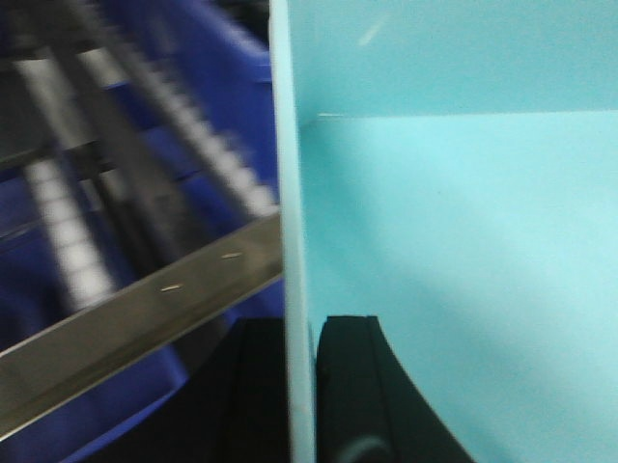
(1) Say the depth of the pale bin at 463,242.
Solution: 187 mm.
(2) How far does the pale bin at 463,242 sit from the surface at 232,447?
Solution: 142 mm.
(3) what depth is the surface at 232,447 at
Solution: 68 mm.
(4) am i right that the surface at 585,207 is further from camera than the surface at 46,153
Solution: No.
(5) Going by depth from the camera, is the surface at 546,60 the nearer one relative to the surface at 446,340?
Solution: No.
(6) Depth estimate for the surface at 347,335, please.
Solution: 95 mm.
(7) At what distance from the camera does the surface at 519,177 appear?
Solution: 203 mm.
